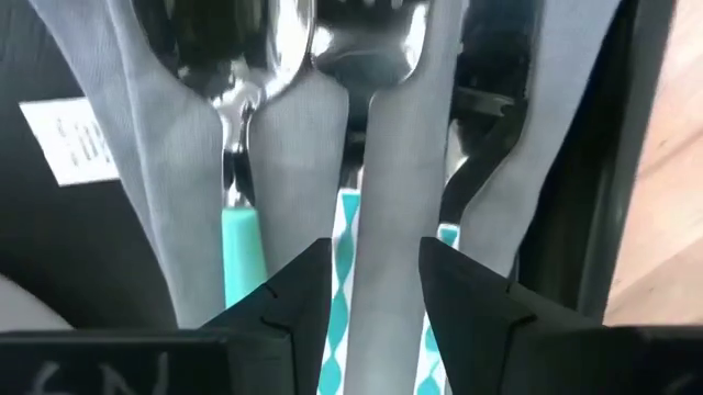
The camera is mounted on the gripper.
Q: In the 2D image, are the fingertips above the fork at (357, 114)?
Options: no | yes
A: no
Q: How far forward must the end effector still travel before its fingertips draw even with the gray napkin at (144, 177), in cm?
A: 0.5 centimeters
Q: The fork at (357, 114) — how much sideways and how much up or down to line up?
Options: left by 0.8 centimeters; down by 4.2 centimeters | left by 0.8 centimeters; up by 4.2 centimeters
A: left by 0.8 centimeters; up by 4.2 centimeters
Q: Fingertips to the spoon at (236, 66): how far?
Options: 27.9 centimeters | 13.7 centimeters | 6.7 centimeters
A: 6.7 centimeters
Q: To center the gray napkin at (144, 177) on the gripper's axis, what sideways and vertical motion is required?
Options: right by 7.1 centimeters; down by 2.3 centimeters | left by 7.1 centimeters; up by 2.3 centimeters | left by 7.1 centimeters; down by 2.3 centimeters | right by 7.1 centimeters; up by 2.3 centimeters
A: left by 7.1 centimeters; up by 2.3 centimeters
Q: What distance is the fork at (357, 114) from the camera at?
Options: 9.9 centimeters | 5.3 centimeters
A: 9.9 centimeters
